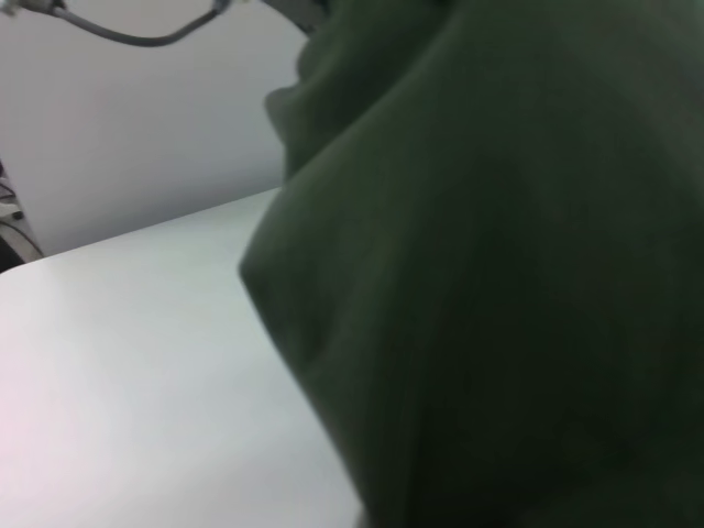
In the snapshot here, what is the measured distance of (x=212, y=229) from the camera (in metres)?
0.605

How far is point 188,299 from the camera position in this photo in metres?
0.488

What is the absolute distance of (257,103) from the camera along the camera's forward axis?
0.665m

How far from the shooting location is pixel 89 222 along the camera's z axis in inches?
25.91

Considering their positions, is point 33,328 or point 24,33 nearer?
point 33,328

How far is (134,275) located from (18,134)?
19.0 cm

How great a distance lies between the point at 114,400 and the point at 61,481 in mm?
61

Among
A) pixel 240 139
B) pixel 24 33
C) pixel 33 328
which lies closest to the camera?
pixel 33 328

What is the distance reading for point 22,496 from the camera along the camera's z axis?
13.02 inches

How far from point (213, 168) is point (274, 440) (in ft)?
1.344

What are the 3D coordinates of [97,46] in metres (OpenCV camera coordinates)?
(-0.234, -0.197, 0.603)

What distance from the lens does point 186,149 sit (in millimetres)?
662

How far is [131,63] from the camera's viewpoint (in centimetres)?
61.6

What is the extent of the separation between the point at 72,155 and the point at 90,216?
6.1 centimetres

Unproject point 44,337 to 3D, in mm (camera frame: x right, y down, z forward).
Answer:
(-221, 50, 475)

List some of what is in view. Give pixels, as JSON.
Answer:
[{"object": "grey cable", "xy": [133, 41]}]

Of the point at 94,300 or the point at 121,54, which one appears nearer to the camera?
the point at 94,300

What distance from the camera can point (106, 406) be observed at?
1.264 ft
